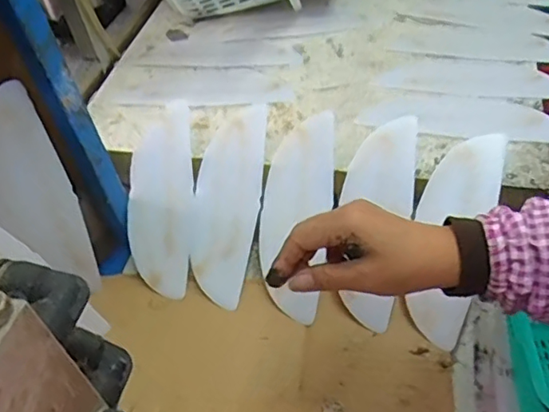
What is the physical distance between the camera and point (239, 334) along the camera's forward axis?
0.535m

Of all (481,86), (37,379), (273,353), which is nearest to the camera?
(37,379)

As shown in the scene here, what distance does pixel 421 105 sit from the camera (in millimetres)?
639

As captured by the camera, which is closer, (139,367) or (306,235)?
(306,235)

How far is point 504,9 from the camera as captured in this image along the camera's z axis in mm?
768

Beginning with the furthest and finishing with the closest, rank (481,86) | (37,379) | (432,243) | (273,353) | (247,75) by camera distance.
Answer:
1. (247,75)
2. (481,86)
3. (273,353)
4. (432,243)
5. (37,379)

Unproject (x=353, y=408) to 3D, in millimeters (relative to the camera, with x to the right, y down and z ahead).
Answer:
(67, 171, 468)

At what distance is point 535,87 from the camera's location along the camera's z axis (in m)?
0.636

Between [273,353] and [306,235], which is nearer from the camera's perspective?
[306,235]

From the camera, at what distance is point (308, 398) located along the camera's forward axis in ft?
1.576

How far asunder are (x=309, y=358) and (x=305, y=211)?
0.483ft

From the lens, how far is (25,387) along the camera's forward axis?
0.369ft

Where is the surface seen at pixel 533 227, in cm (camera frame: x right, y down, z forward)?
(17.9, 1.5, 37.8)

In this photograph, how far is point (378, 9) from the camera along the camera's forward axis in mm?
795

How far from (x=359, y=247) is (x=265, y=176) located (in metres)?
0.230

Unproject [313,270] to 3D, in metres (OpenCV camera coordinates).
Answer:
(0.029, 0.048, 0.411)

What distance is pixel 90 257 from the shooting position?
0.574m

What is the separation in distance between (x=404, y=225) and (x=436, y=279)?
43mm

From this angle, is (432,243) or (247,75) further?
(247,75)

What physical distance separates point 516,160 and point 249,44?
401 millimetres

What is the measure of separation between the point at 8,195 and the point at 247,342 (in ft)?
0.852

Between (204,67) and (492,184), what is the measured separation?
406 mm

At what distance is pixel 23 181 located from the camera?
0.519 meters
